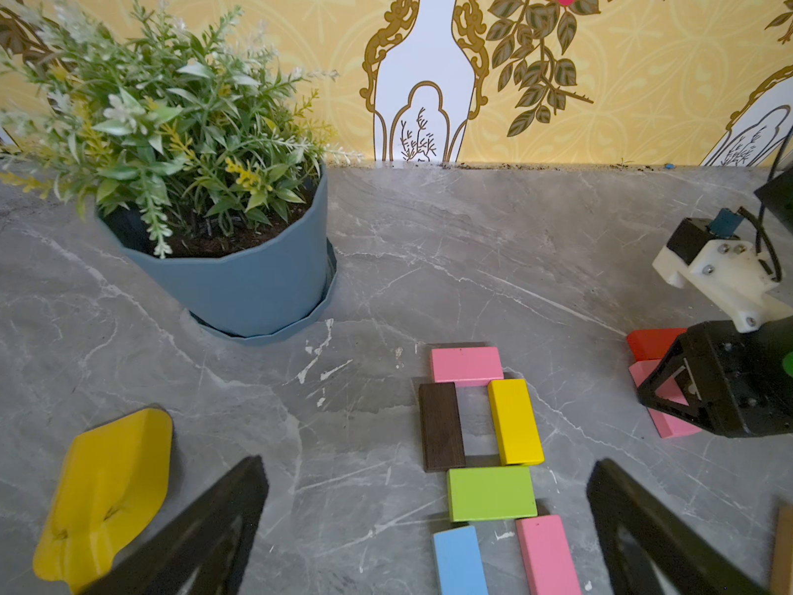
### which way to nudge the arm for the top pink block at (469, 366), left or right
right

### Before grasping the yellow block at (512, 412), does the gripper need to go left?
no

### How far is the potted plant from the tool's pointing line, up or down, in the wrist camera image, in millimeters? No need to be exact.
up 78

